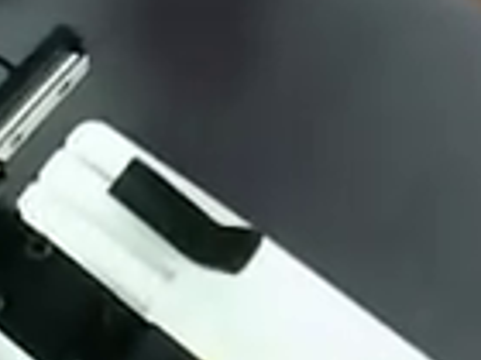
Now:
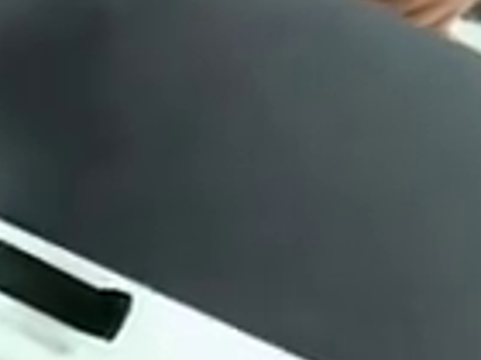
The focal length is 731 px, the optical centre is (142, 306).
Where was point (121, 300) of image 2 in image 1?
[249, 238]
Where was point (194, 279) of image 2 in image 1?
[307, 235]
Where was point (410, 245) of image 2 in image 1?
out of view
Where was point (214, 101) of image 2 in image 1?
[350, 75]
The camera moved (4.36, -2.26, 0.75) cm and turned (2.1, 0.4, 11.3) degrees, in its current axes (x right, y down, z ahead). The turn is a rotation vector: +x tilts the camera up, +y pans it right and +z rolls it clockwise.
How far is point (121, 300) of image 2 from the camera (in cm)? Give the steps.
Match in image 1: (249, 238)
Lens distortion: small
With the camera's turn undone = (249, 238) rotated by (-2.1, -0.4, -11.3) degrees = (231, 246)
Parallax in x = 231 - 121 = 110 px
Pixels from centre = 231 - 142 = 89 px
Depth = (focal length * move right - pixels from centre * move ahead) / parallax = (731 * 4.36 - 89 * 0.75) / 110 = (3187.16 - 66.75) / 110 = 3120.41 / 110 = 28.4 cm
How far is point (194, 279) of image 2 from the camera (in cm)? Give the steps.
Match in image 1: (307, 235)
Lens distortion: small
With the camera's turn undone = (307, 235) rotated by (-2.1, -0.4, -11.3) degrees = (287, 232)
Parallax in x = 287 - 194 = 93 px
Pixels from centre = 287 - 142 = 145 px
Depth = (focal length * move right - pixels from centre * move ahead) / parallax = (731 * 4.36 - 145 * 0.75) / 93 = (3187.16 - 108.75) / 93 = 3078.41 / 93 = 33.1 cm
